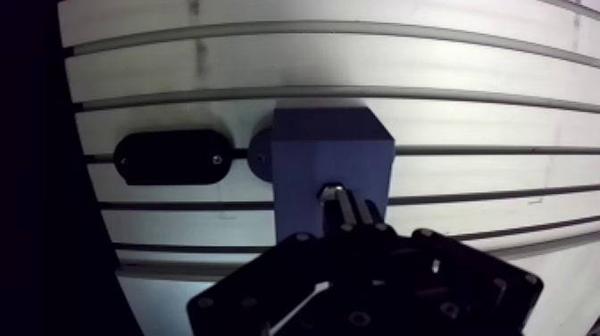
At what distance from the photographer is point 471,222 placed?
31.3 centimetres

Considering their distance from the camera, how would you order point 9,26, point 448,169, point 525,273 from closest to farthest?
point 525,273
point 9,26
point 448,169

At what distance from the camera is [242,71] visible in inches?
9.77

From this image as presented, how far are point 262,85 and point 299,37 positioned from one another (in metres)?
0.05

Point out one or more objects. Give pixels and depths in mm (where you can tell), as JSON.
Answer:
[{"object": "bolt", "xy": [332, 191]}, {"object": "blue block", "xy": [330, 156], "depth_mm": 203}, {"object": "slotted table", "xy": [491, 107], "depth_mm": 260}]

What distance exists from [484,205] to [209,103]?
0.28 m

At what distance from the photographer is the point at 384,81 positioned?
0.25 metres

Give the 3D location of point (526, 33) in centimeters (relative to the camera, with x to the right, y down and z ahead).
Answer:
(20.9, -12.0, 22.7)

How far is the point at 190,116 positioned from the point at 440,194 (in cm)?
23.2

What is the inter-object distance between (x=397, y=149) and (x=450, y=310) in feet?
0.71

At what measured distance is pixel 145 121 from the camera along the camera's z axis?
26.4 cm

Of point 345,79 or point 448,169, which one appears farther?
point 448,169

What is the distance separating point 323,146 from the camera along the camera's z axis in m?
0.20

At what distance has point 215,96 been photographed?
0.863ft

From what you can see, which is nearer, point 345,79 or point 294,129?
point 294,129

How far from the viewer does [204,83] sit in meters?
0.25

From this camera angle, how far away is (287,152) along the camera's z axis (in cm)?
20.2

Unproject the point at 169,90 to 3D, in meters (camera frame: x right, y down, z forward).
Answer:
(-0.093, -0.063, 0.253)
